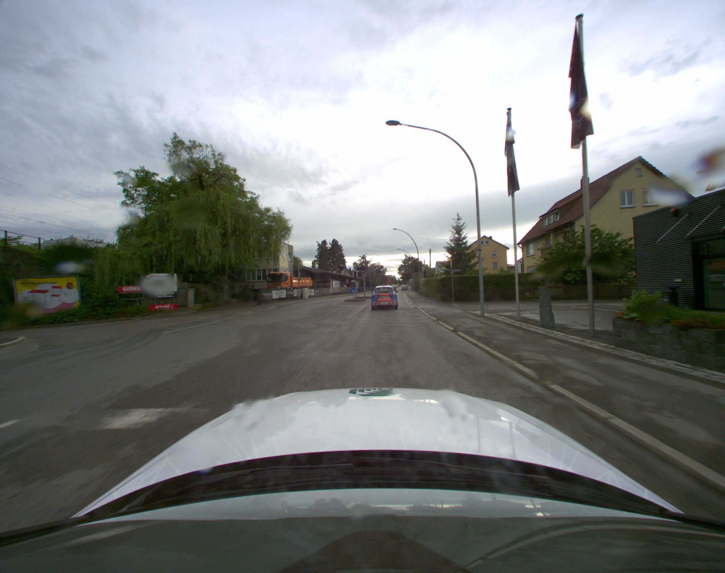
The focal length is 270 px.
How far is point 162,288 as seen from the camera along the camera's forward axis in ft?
68.8

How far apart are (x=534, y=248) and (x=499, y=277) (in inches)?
611

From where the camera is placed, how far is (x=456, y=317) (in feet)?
37.0

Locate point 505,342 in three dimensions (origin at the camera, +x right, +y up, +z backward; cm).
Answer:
(331, -136, -654)

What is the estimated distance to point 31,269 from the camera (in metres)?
20.1

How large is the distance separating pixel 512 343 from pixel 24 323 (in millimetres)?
29576

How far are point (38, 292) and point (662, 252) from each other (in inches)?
1458

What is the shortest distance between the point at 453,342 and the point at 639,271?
41.6 feet

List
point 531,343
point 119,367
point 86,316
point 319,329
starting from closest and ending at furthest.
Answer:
point 119,367
point 531,343
point 319,329
point 86,316

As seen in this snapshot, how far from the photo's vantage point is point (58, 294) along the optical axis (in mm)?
19444

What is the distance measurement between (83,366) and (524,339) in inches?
382

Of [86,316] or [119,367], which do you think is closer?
[119,367]

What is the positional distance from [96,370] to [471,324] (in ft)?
32.1

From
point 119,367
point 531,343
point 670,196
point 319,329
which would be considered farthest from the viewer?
point 670,196

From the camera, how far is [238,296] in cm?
3800

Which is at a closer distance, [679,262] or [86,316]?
[679,262]

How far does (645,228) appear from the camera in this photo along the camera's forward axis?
12.6 meters

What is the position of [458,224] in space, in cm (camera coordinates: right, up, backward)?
(1053, 686, -3139)

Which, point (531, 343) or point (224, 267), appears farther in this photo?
point (224, 267)

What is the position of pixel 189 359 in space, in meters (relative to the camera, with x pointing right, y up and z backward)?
(-3.82, -1.58, -5.82)

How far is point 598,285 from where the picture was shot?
63.9 feet

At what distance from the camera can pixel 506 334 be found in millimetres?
7457

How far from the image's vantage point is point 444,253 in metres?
30.8
